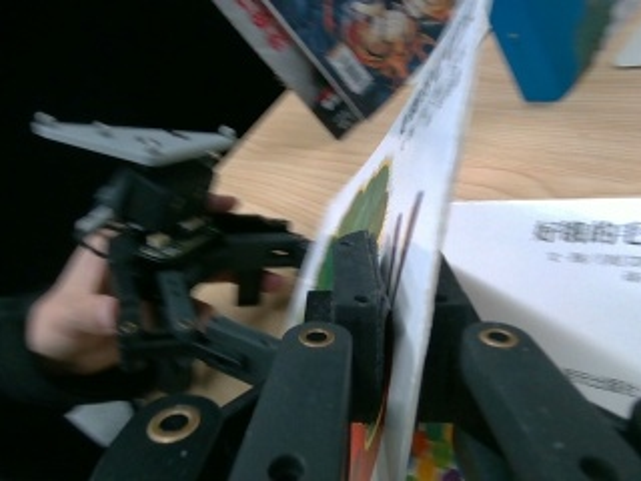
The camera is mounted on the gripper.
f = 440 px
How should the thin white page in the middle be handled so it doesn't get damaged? Pinch it gently and avoid creasing it.
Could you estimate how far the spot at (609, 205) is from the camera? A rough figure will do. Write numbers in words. one hundred eighty-six millimetres
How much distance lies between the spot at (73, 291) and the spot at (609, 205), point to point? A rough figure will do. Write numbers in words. two hundred seventy-two millimetres
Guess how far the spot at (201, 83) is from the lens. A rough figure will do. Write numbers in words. seven hundred fifty-five millimetres
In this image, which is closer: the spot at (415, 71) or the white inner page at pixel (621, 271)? the white inner page at pixel (621, 271)
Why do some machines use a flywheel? A flywheel stores rotational energy and helps keep the machine's speed steady.
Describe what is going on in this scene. A black gripper in the foreground is holding a white page with a green leaf-like picture on it, above a light wooden table. On the left, a hand holds another black gripper-like device. Other printed material with colourful covers and a blue object are near the top.
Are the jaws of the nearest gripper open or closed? Closed on a page.
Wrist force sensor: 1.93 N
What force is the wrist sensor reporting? The wrist sensor is reporting 1.93 N.
